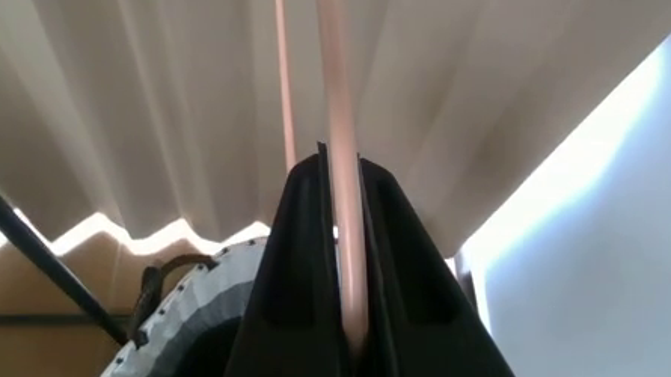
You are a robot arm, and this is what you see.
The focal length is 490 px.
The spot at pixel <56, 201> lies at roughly 101.4 cm from the camera.
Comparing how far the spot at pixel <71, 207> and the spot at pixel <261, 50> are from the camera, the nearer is the spot at pixel <261, 50>.
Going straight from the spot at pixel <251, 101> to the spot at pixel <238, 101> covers 2.1 cm.
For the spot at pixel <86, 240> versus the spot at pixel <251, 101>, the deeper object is the spot at pixel <86, 240>.
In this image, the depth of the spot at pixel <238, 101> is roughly 84.2 cm.
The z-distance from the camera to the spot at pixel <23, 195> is 97.0 cm.
